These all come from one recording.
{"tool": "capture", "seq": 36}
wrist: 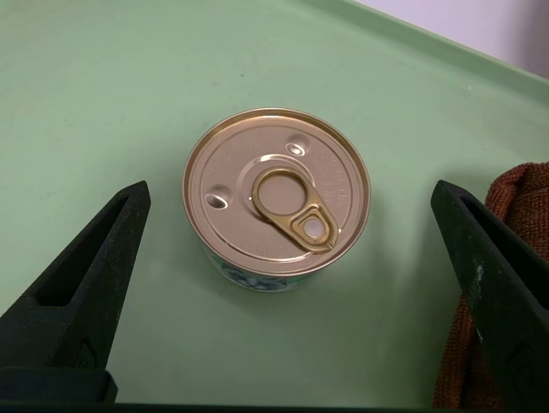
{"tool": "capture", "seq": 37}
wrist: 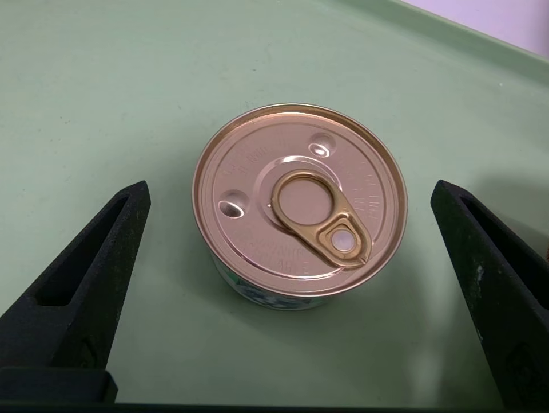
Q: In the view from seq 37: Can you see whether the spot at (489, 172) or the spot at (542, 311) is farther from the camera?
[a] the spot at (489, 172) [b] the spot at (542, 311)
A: [a]
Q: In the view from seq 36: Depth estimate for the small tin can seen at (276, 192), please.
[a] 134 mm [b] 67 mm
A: [a]
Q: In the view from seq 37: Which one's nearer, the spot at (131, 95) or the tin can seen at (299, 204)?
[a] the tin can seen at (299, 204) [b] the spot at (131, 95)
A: [a]
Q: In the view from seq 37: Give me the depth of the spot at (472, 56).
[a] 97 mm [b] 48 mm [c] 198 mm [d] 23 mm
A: [c]
